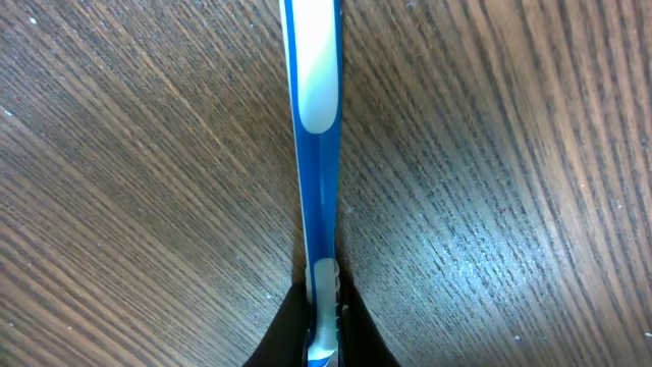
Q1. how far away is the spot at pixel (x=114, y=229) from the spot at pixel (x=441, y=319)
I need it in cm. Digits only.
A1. 10.0

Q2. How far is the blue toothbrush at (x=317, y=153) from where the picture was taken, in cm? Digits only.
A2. 7.7

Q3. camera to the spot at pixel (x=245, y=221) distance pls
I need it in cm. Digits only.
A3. 8.8

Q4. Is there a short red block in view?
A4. No

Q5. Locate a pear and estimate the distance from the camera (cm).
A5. No pear in this image

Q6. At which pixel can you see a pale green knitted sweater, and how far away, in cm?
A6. Not in this picture

